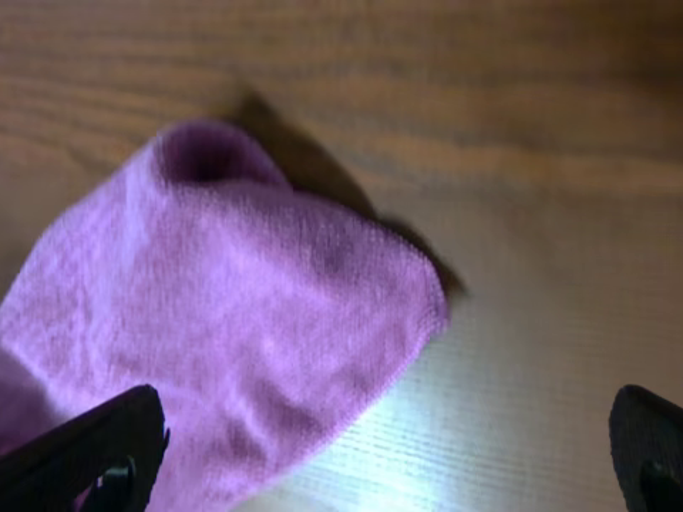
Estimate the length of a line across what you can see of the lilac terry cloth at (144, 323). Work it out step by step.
Actual span ~ 18.8 cm
Opposite edges: (33, 249), (322, 443)
Apparent span = sqrt((322 - 33)**2 + (443 - 249)**2) = 348 px
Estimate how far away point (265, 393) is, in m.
0.230
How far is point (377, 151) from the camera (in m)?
0.213
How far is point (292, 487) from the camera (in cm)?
24.6
